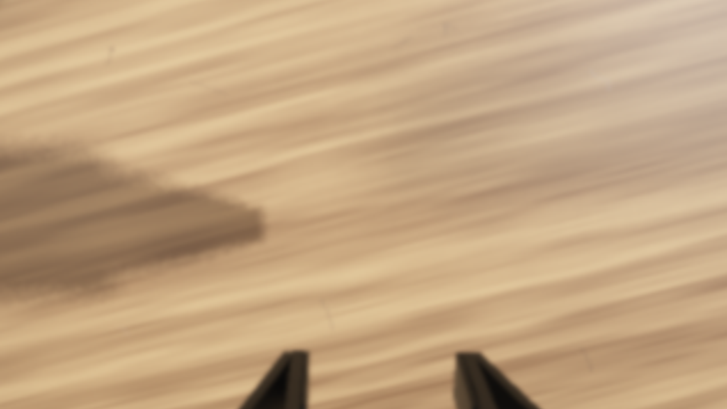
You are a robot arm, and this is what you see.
- Camera-to-point (161, 373) range?
- ~8.5 inches.
- Now find how far point (282, 69) is from point (380, 394).
- ~3.9 inches.
- How far does the camera sit from point (282, 69)?
- ~7.4 inches.
